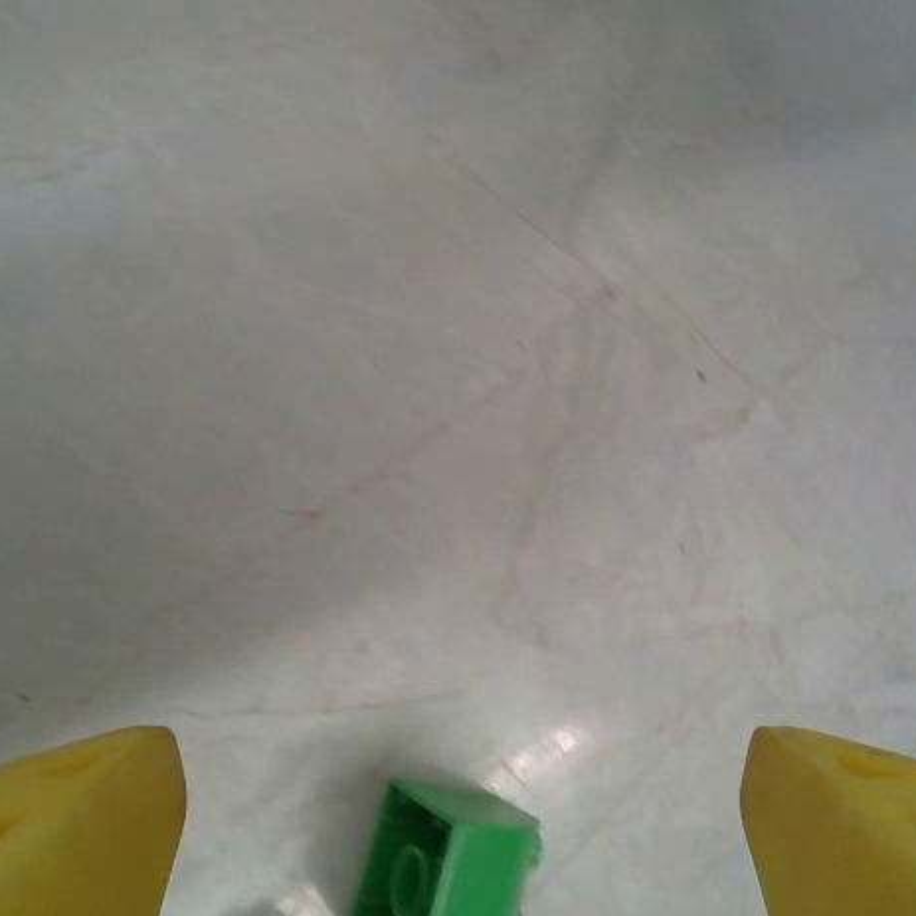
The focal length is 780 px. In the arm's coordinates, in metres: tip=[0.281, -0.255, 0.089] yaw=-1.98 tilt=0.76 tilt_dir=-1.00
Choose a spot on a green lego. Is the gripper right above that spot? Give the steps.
Green lego: pixel (454, 855)
Going straight down, the gripper lands at: (296, 702)
Offset right in the picture ≈ 0.022 m
Offset up in the picture ≈ -0.024 m
Picture right, in the arm's axes = (cos(yaw), sin(yaw)) = (cos(-1.98), sin(-1.98)) = (-0.398, -0.917)
Picture up, in the arm's axes = (-sin(yaw), cos(yaw)) = (0.917, -0.398)
Move = offset right × picture right + offset up × picture up = 0.022 × (-0.398, -0.917) + (-0.024) × (0.917, -0.398) = (-0.031, -0.011) m
New position = tip + move = (0.281, -0.255) + (-0.031, -0.011) = (0.250, -0.266) m
Distance to move = √((-0.031)² + (-0.011)²) = 0.033 m
Lined up (within 0.02 m)? 0.033 ≥ 0.02, so no
